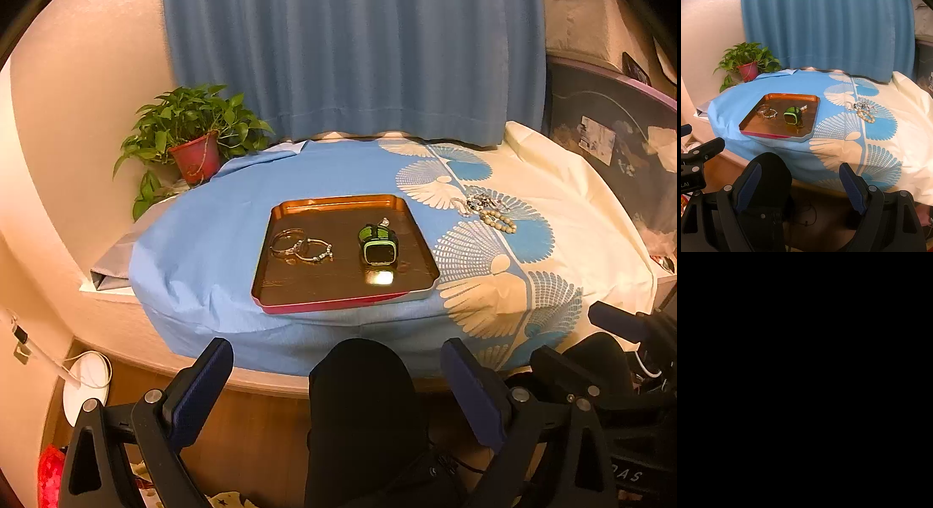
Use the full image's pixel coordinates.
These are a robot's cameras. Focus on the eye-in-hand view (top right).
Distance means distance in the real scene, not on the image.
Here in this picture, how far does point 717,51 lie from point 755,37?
33.0 centimetres

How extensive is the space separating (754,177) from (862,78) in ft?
2.796

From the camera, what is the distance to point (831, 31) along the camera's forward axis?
0.581 metres

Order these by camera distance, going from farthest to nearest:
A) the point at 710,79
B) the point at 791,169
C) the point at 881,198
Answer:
the point at 710,79 > the point at 791,169 > the point at 881,198

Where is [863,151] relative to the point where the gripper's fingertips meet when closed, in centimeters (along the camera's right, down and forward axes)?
(15.4, 2.3, 15.5)

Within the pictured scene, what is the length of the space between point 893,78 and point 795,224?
3.744 ft

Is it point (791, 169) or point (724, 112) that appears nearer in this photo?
point (791, 169)

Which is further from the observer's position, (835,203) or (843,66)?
(843,66)

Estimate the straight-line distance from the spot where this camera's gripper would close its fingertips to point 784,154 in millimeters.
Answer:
233

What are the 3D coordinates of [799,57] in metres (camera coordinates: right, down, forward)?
(-0.050, -0.492, 0.758)

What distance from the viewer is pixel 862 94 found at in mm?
529

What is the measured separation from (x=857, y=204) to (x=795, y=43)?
0.874 meters

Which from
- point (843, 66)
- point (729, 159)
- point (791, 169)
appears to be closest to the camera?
point (791, 169)

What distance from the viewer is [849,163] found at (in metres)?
0.291

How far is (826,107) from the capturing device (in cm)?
44.3

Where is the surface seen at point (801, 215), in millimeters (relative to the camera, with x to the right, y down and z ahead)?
(-24, 540, 575)

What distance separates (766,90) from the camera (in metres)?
0.582

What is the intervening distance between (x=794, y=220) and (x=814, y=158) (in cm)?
53.3

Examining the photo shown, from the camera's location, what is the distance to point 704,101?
1.761ft

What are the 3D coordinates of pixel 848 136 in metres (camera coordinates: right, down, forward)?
(0.116, 0.028, 0.325)

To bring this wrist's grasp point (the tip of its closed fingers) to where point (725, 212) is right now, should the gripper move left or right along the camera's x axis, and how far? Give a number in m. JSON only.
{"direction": "left", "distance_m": 0.041}

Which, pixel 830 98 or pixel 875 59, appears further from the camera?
pixel 875 59

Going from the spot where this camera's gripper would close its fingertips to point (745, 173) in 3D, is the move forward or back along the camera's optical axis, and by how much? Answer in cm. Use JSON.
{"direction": "back", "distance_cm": 4.4}

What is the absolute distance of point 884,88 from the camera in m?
0.620

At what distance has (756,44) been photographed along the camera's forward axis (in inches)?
22.63

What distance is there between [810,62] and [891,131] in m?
0.720

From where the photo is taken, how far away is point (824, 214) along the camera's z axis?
1.893 ft
